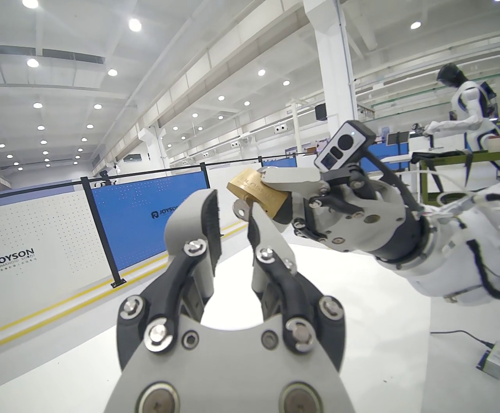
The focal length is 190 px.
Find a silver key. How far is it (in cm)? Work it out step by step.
Position in the image: (240, 207)
Edges: (239, 218), (241, 199)
Size in the image = √((241 − 239)² + (218 − 199)²) = 19 px
True size ≈ 1.7 cm
Depth = focal length × true size ÷ size in the image = 190 × 1.7 ÷ 19 = 17.0 cm
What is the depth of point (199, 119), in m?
6.861
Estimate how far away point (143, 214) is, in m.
2.147
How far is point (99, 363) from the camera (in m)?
0.361
